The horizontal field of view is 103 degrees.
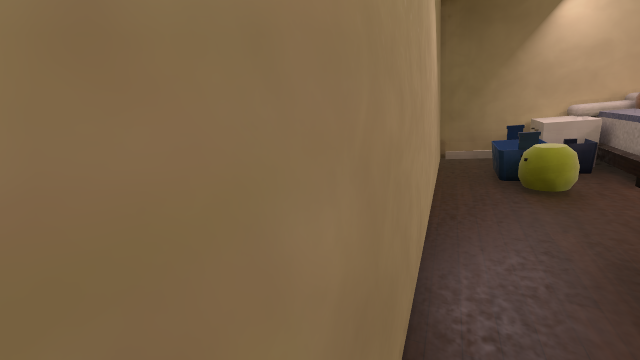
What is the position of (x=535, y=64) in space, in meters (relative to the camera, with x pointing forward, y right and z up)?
(3.462, 2.916, 1.563)

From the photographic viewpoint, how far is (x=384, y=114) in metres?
0.724

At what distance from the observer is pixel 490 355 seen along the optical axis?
1012 millimetres

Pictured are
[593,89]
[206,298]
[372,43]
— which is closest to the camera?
[206,298]

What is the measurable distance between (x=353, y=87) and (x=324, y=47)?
0.423ft

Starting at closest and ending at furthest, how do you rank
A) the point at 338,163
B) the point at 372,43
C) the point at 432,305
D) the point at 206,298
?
the point at 206,298 → the point at 338,163 → the point at 372,43 → the point at 432,305

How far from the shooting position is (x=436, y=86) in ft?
9.967

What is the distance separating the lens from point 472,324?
1156 millimetres

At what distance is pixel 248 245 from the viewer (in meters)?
0.243

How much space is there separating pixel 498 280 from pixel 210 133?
5.603 ft

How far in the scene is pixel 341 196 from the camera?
44.7cm

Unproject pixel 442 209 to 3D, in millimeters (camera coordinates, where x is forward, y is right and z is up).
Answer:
(2361, 1131, -272)

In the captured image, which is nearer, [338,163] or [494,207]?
[338,163]

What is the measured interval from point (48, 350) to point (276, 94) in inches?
9.78

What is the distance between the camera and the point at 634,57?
3.058m

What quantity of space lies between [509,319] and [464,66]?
147.98 inches

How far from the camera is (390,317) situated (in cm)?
83.2

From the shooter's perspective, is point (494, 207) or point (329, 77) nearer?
point (329, 77)

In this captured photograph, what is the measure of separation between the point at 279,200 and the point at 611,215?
2759mm

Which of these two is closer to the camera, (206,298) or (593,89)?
(206,298)

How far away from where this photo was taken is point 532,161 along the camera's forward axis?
2417mm

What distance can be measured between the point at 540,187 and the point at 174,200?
3123 mm

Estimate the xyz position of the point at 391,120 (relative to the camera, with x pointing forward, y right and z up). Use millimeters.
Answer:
(808, 226, 188)
